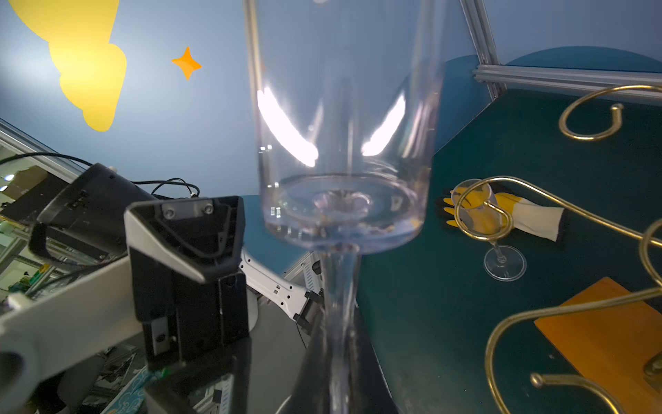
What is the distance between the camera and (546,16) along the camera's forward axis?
1.647ft

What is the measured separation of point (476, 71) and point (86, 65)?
98.9 cm

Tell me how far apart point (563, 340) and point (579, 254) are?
0.468ft

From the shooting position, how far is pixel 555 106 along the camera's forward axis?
579mm

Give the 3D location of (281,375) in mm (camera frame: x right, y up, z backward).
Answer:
(-135, -460, -628)

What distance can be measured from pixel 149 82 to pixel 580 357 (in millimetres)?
911

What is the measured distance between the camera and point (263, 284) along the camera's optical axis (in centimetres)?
53.4

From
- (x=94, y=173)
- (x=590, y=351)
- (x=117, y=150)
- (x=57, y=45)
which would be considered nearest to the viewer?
(x=94, y=173)

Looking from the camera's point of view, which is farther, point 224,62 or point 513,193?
point 224,62

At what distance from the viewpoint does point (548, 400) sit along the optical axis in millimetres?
326

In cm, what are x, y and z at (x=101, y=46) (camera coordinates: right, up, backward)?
(-48.8, 28.8, -48.8)

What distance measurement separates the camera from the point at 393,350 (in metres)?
0.49

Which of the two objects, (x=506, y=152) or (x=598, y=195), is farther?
(x=506, y=152)

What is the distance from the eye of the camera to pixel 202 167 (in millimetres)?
648

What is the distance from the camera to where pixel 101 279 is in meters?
0.14

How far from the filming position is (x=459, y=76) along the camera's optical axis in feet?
2.28

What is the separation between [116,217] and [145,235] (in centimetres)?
8.9

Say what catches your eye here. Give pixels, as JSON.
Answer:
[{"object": "bowl", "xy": [343, 125]}, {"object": "yellow glove", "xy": [502, 214]}, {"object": "small stemmed glass", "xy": [503, 258]}]
